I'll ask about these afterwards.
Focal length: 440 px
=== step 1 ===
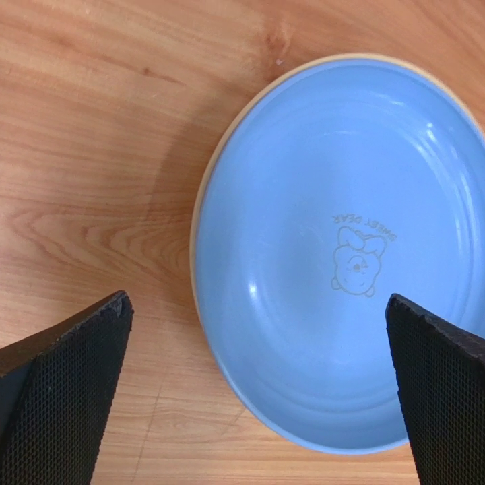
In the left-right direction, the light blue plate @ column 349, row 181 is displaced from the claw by 1.9 inches right.
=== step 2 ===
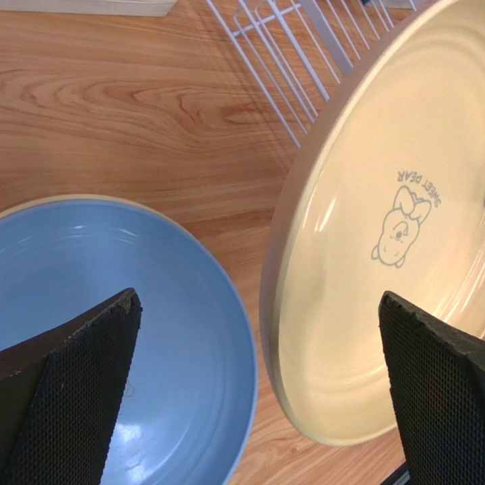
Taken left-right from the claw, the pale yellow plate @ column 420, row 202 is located 3.0 inches right.
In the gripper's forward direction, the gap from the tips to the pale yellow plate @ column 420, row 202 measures 2.7 inches.
